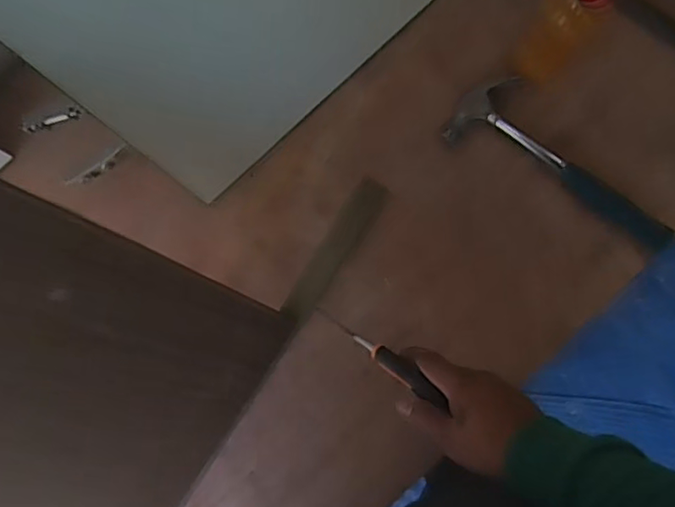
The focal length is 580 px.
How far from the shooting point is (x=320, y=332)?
59.5 centimetres

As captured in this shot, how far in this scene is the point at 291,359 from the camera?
0.602 m

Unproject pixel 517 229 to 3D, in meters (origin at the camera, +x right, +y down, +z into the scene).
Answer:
(0.183, -0.024, 0.592)

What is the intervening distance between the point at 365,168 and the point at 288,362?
218 millimetres

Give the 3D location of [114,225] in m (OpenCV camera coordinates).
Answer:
(-0.241, -0.030, 0.630)

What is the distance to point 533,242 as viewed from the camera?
1.932ft

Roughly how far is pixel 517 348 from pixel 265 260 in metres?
0.271

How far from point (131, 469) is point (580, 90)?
0.580 metres

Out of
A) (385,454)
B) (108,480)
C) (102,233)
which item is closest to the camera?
(102,233)

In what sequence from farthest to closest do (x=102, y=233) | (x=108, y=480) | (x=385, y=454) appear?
(x=385, y=454) → (x=108, y=480) → (x=102, y=233)

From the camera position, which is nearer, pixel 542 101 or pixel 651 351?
pixel 542 101

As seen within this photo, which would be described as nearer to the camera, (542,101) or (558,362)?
(542,101)

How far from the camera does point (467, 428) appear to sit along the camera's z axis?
456 mm

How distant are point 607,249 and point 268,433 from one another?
39.4 centimetres

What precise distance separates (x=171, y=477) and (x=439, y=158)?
16.74 inches

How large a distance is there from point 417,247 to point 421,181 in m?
0.068

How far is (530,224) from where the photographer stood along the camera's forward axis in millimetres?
590

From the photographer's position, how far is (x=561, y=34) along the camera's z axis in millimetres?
502

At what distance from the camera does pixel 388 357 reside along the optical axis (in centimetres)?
51.9

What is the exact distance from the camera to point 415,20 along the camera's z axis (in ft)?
2.027

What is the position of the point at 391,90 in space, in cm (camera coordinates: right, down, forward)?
(5.6, -16.9, 60.6)

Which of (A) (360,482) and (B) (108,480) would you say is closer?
(B) (108,480)

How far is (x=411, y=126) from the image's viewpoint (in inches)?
23.89
